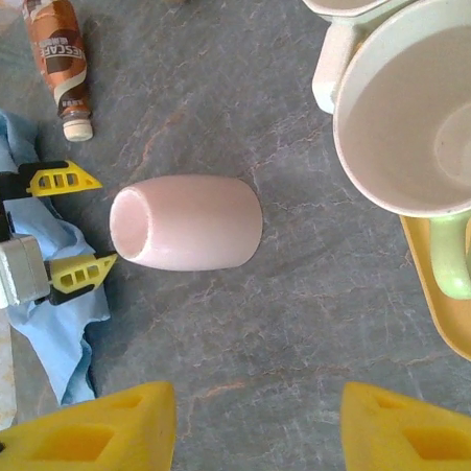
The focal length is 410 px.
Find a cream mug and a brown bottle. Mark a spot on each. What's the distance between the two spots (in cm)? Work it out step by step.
Cream mug: pixel (337, 42), depth ≈ 17.8 cm
Brown bottle: pixel (59, 63), depth ≈ 47.2 cm
Gap in the image plane ≈ 29.5 cm
Depth gap = 47.2 - 17.8 = 29.4 cm
Straight-line distance = sqrt(gap in the image plane^2 + depth gap^2) = sqrt(29.5^2 + 29.4^2) = 41.6 cm
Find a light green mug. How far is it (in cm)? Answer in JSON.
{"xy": [453, 114], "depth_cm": 23.3}
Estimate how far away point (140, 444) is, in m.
0.067
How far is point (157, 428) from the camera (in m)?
0.077
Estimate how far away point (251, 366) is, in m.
0.362
